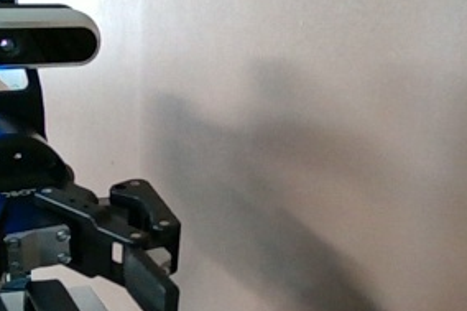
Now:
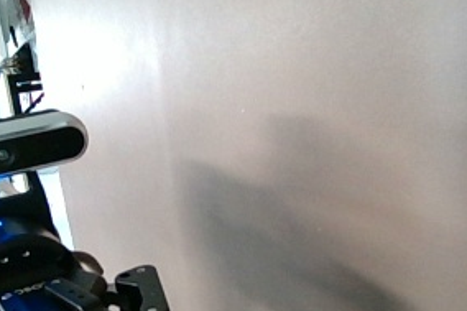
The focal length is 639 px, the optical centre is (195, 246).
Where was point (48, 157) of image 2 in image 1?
moved
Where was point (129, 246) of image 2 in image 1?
[84, 130]
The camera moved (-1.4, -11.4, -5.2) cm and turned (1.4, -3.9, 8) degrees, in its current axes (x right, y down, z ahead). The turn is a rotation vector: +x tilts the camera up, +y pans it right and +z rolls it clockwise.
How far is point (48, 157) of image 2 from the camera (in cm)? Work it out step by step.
Match in image 1: it moved, so can't triangulate
Depth ≈ 30.7 cm
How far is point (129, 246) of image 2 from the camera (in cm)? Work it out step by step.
Match in image 1: (84, 130)
Lens distortion: small
Corrected for the turn = (84, 130) rotated by (-1.4, 3.9, -8) degrees = (115, 160)
Parallax in y = 160 - 246 = -86 px
Pixels from centre = 160 - 246 = -86 px
Depth = (focal length · move down - pixels from centre · move ahead) / parallax = (639 · (-11.4) - (-86) · (-5.2)) / (-86) = (-7284.6 - 447.2) / (-86) = -7731.8 / (-86) = 89.9 cm
